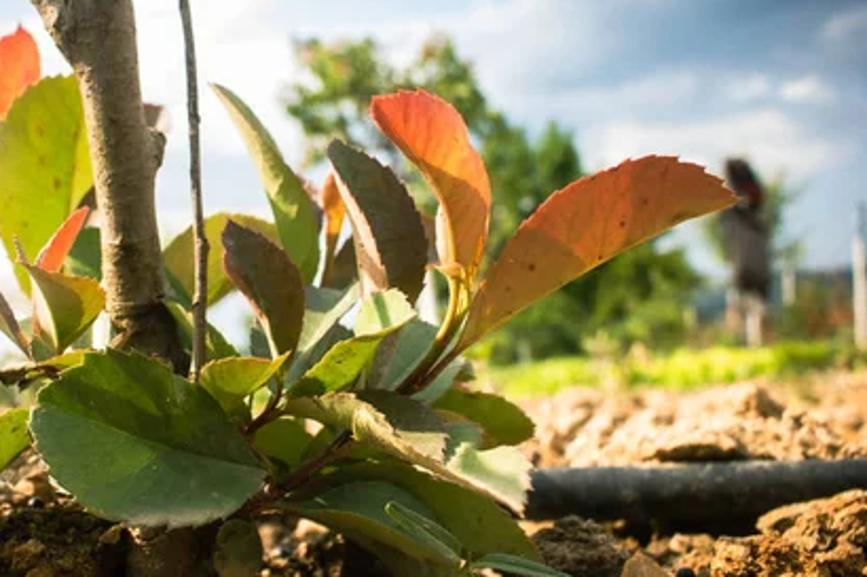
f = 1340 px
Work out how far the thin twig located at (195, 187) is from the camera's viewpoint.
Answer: It's roughly 371 mm from the lens.
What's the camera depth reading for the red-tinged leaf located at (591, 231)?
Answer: About 367 mm from the camera.
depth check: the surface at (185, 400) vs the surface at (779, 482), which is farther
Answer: The surface at (779, 482), it's more distant.
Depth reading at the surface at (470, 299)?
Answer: I'd say 378 mm.
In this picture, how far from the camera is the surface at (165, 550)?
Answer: Maybe 382 mm.
